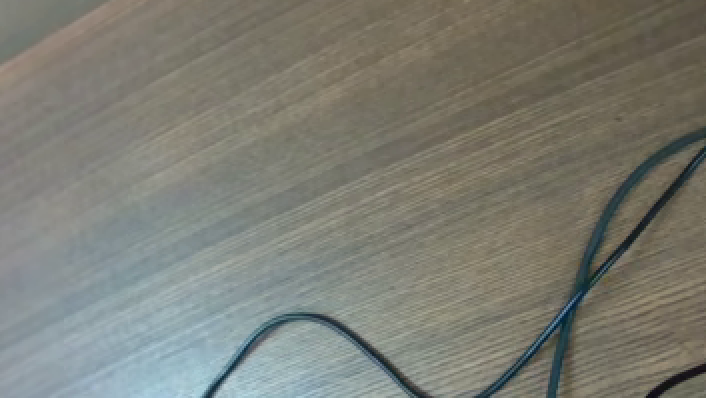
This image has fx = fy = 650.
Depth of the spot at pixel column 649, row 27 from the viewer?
30.8 cm
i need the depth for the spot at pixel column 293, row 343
34.6 cm
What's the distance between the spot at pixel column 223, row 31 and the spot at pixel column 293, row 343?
21.7 cm
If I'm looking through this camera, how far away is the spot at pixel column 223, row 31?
44.4 cm
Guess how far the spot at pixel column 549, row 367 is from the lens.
28.1 cm
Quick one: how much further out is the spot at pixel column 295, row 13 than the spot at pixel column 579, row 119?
10.9 cm
